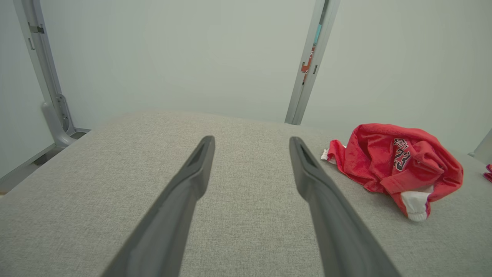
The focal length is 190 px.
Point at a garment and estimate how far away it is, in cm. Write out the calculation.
Pixel: (395, 159)
Edge pixels: (376, 192), (419, 129)
Size in the image = sqrt((419 - 376)^2 + (192 - 129)^2) = 76 px
Physical size ≈ 11.3 cm
Depth = focal length * physical size / size in the image = 190 * 11.3 / 76 = 28.2 cm
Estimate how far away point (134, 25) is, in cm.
66.0
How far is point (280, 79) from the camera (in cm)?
74.8
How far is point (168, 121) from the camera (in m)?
0.427
